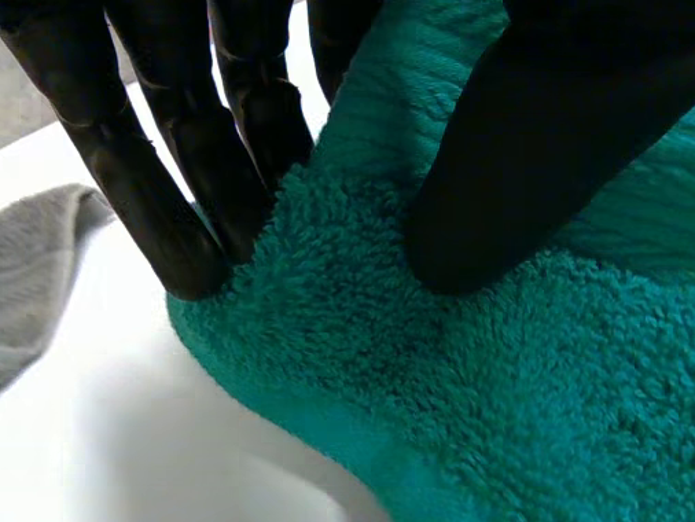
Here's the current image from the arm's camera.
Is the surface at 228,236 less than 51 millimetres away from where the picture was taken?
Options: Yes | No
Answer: No
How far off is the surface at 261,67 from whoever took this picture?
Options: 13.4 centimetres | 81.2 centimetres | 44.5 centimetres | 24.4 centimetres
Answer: 13.4 centimetres
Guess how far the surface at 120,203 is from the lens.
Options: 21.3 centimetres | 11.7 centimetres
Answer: 11.7 centimetres
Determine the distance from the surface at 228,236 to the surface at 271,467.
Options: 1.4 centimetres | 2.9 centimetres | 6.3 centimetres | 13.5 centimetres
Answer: 6.3 centimetres
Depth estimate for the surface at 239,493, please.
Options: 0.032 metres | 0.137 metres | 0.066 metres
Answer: 0.137 metres
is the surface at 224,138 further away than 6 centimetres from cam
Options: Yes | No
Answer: Yes
